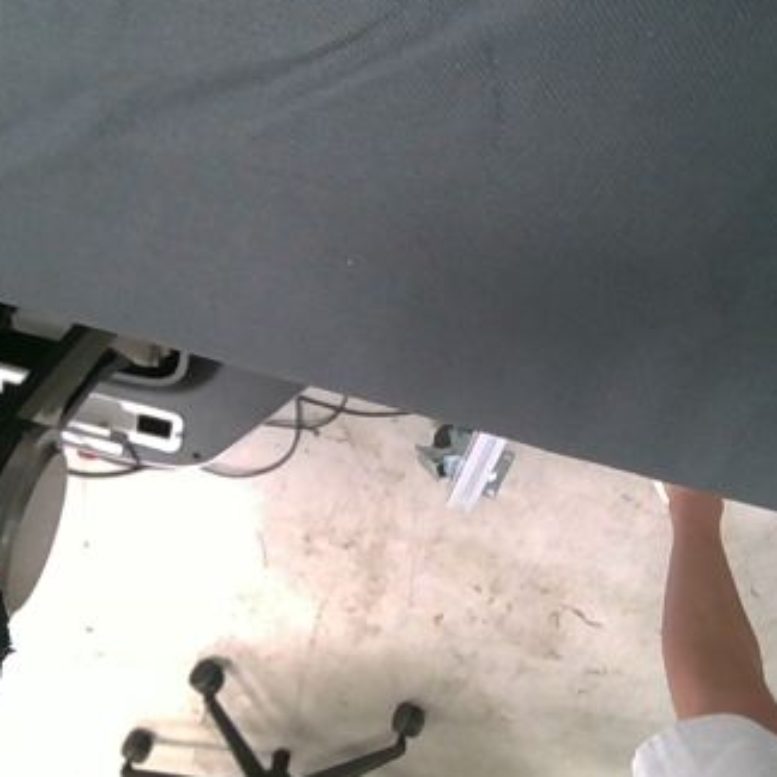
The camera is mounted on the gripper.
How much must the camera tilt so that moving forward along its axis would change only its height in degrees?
38 deg
